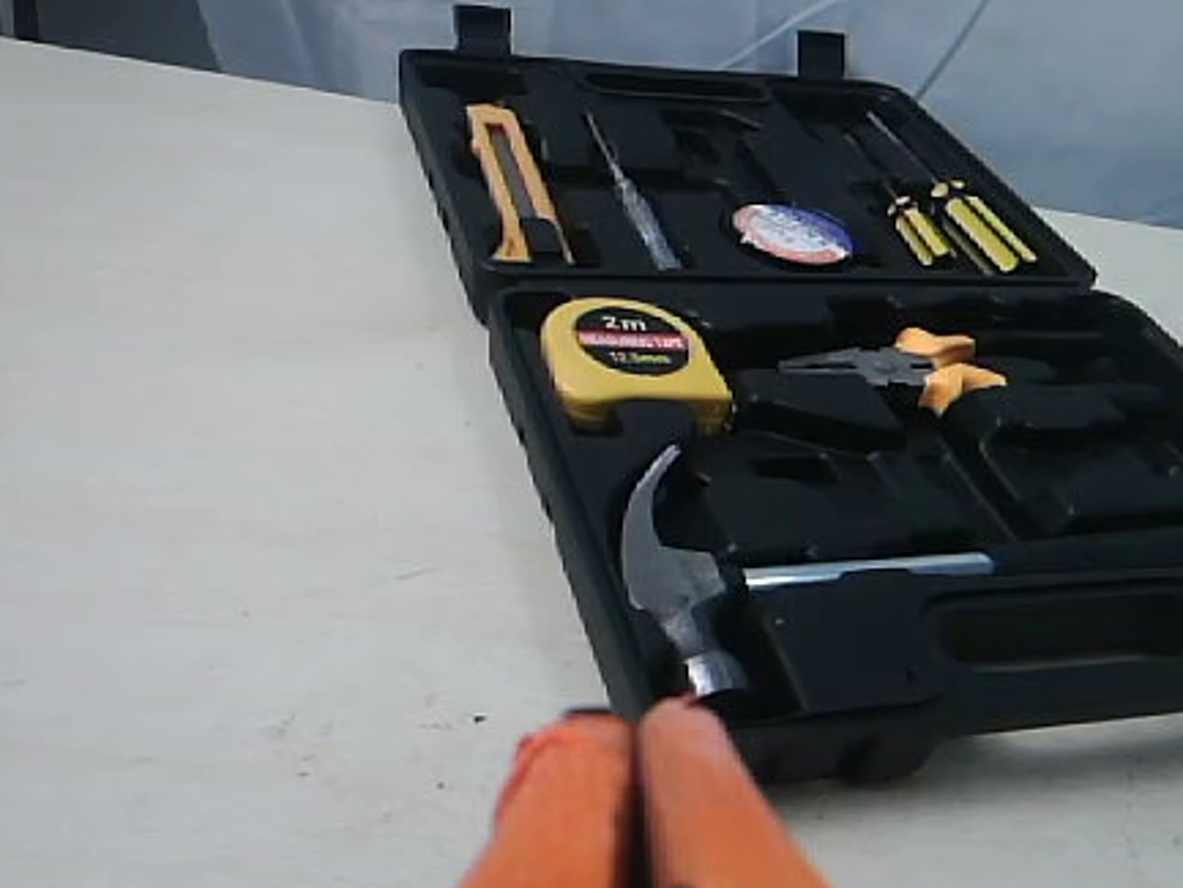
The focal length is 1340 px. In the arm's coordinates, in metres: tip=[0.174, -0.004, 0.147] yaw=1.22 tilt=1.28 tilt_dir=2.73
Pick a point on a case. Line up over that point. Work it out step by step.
Case: at (1178, 566)
Going straight down, the gripper lands: below the image
Error right in the image ≈ 0.194 m
Error up in the image ≈ 0.219 m
Image right, in the arm's axes = (cos(yaw), sin(yaw)) = (cos(1.22), sin(1.22)) = (0.344, 0.939)
Image up, in the arm's axes = (-sin(yaw), cos(yaw)) = (-0.939, 0.344)
Move = error right * image right + error up * image up = 0.194 * (0.344, 0.939) + 0.219 * (-0.939, 0.344) = (-0.139, 0.258) m
New position = tip + move = (0.174, -0.004) + (-0.139, 0.258) = (0.035, 0.254) m
Length of the move = sqrt((-0.139)^2 + 0.258^2) = 0.293 m
Lined up before the move (within 0.02 m)? 0.293 >= 0.02, so no
